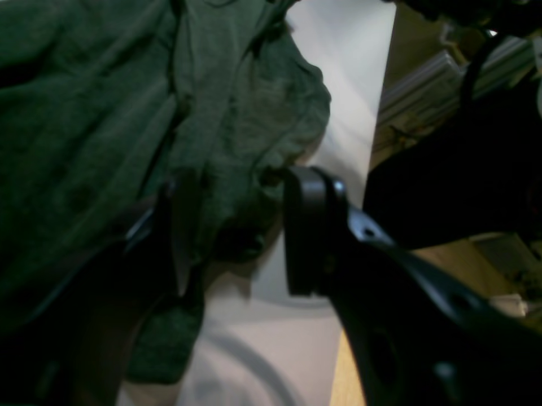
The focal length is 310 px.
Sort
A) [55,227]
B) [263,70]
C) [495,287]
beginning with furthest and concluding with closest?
1. [495,287]
2. [263,70]
3. [55,227]

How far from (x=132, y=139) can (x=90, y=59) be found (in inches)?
2.35

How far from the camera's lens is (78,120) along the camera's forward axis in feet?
0.529

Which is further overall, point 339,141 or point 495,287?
point 495,287

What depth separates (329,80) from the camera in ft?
1.264

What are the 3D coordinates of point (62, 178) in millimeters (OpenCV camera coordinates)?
(-106, -13, 148)

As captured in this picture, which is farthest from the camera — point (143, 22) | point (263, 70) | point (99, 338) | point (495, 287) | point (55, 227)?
point (495, 287)

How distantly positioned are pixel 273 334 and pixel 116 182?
137 millimetres

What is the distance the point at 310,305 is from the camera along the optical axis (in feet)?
0.770

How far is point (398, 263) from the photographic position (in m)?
0.068

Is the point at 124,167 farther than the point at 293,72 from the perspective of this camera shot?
No

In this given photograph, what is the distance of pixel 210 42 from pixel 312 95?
12.3cm

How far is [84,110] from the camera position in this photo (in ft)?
0.544

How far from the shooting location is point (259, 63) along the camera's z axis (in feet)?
0.976

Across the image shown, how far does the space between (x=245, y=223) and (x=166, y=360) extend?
0.289 ft

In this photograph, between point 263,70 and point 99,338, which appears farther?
point 263,70

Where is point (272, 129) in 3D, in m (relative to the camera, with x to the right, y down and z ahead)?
(0.001, -0.063, 0.263)

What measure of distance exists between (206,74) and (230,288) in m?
0.163

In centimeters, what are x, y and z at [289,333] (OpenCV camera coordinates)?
(1.3, 9.1, 21.3)

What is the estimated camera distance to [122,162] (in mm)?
167

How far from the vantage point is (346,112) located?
387 mm

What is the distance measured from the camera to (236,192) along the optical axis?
0.191 meters

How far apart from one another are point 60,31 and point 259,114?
0.147m
